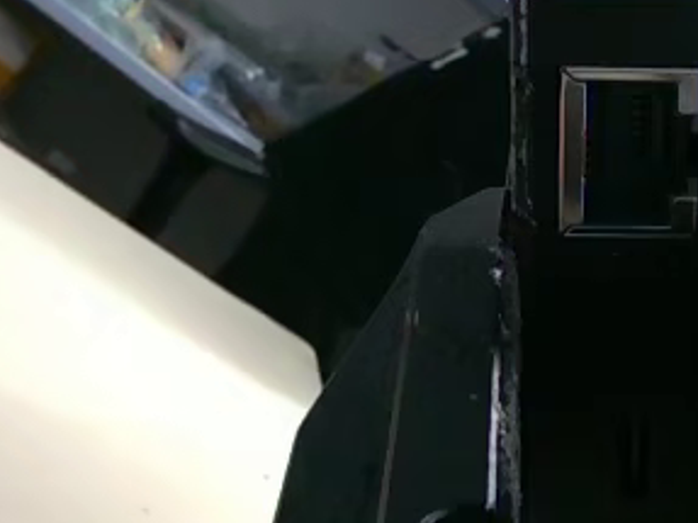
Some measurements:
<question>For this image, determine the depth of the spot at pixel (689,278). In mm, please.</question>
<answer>83</answer>
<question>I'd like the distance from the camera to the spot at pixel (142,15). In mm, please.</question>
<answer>1408</answer>
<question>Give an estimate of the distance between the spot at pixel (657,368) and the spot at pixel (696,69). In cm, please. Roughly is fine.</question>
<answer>3</answer>
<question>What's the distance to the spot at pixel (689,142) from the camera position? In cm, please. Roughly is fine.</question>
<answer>8</answer>
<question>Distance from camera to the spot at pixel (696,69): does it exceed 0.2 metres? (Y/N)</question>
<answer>N</answer>
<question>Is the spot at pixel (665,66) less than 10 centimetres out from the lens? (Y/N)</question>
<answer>Y</answer>
